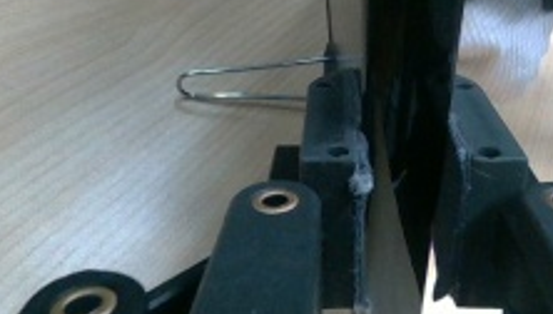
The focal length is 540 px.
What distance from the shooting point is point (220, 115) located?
0.832 ft

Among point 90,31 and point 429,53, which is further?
point 90,31

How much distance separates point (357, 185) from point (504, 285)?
2.7 centimetres

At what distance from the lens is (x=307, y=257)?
6.3cm

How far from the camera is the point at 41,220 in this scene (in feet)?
0.653

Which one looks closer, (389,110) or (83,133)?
(389,110)

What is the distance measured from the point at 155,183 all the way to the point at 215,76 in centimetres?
7.5

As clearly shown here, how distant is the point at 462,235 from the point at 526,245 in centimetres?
1.2

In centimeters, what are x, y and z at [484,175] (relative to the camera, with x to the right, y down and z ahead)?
(3.0, 0.3, 7.5)

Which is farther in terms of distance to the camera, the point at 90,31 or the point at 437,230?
the point at 90,31

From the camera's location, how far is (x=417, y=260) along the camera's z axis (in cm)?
9.0

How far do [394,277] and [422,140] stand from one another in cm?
2.6

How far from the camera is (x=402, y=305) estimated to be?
9.5 cm

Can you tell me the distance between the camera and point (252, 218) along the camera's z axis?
0.071 m

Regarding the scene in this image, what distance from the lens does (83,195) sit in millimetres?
209

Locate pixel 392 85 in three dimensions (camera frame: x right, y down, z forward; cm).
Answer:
(1.7, -1.0, 7.5)

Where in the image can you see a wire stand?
[232, 95]

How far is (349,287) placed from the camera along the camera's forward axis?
86 mm
